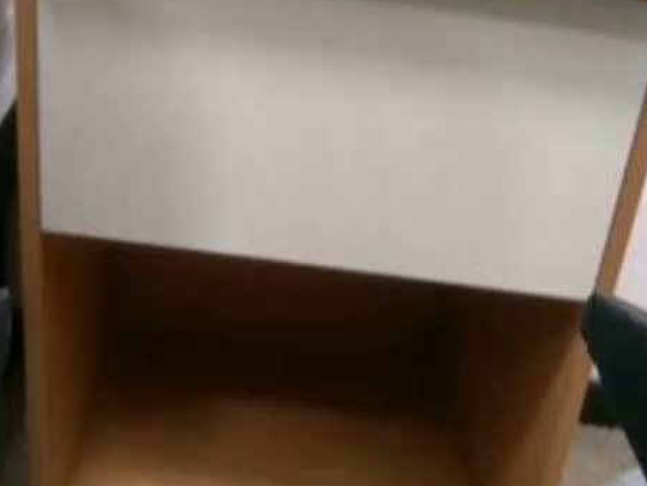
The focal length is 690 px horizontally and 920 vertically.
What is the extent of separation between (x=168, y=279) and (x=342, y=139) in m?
0.398

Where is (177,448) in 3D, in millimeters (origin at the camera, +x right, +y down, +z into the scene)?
(-136, 142, 625)

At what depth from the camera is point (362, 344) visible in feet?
2.654

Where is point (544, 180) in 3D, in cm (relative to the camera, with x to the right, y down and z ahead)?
(13.3, -2.8, 44.9)

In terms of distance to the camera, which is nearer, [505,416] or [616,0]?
[616,0]

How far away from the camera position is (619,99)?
0.437 metres

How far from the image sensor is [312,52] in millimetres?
409

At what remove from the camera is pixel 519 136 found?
438 mm

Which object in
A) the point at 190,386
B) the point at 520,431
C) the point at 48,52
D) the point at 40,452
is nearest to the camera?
the point at 48,52

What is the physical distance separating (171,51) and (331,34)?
0.092 metres

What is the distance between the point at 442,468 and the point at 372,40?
0.371 m

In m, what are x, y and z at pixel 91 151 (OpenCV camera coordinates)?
(-0.143, -0.042, 0.414)

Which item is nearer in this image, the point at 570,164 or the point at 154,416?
the point at 570,164

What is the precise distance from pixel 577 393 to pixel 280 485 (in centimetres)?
25.4

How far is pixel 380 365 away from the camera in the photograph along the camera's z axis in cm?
78.5

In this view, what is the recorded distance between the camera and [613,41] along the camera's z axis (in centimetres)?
42.5

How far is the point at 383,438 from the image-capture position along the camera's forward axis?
2.267 ft

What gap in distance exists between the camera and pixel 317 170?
0.431 metres

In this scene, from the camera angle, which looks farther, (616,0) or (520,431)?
(520,431)

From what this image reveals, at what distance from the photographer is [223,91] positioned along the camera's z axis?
410mm

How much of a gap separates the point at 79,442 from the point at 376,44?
0.376 metres

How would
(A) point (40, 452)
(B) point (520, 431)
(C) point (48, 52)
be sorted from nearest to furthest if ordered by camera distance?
1. (C) point (48, 52)
2. (A) point (40, 452)
3. (B) point (520, 431)

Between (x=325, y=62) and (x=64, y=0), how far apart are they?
0.152 metres
